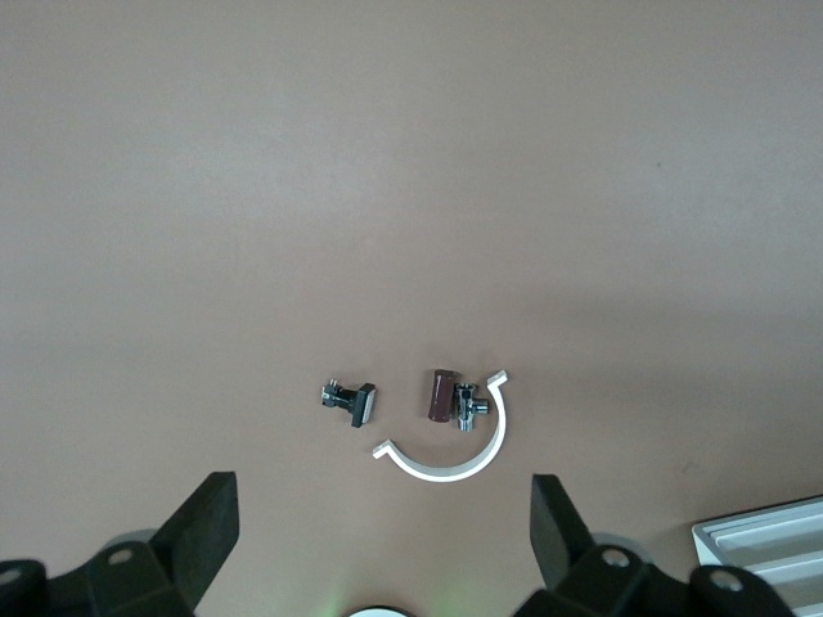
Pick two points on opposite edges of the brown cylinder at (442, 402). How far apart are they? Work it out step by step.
Real span ≈ 6.6 cm
Edges: (439, 422), (448, 370)
Apparent span = √((448 − 439)² + (422 − 370)²) = 53 px
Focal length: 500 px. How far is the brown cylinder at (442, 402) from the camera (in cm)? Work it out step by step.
Distance from the camera = focal length × real span ÷ apparent span = 500 × 6.6 ÷ 53 = 62.3 cm
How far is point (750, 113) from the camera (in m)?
0.56
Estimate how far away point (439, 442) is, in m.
0.65
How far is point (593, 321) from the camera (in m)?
0.61
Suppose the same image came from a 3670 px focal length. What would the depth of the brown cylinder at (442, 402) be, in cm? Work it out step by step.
Distance from the camera = focal length × real span ÷ apparent span = 3670 × 6.6 ÷ 53 = 457.0 cm
